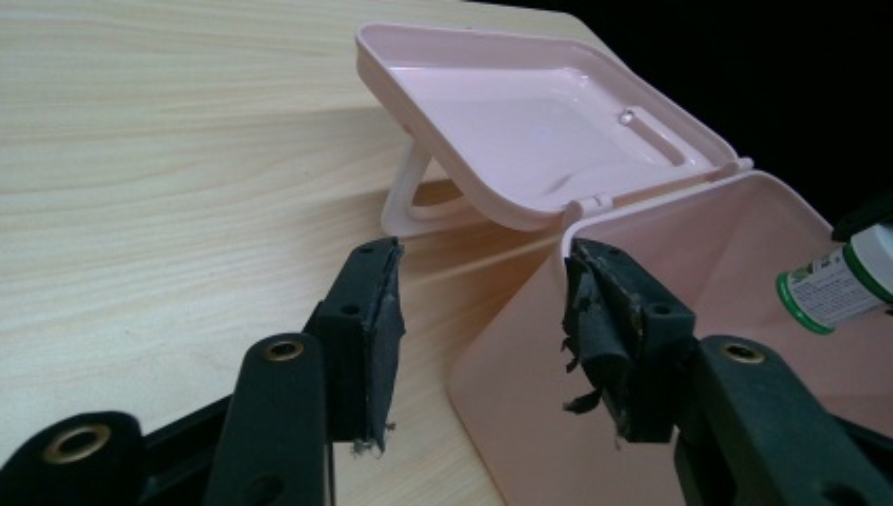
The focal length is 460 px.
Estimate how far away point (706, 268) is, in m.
0.321
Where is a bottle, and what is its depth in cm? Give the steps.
Position in the image: (837, 289)
Edges: (830, 251), (861, 313)
Span in the image = √((861 - 830)² + (313 - 251)²) = 69 px
True span ≈ 3.4 cm
Depth = focal length · true span / span in the image = 460 · 3.4 / 69 = 22.7 cm
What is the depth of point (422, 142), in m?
0.215
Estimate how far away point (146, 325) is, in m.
0.217
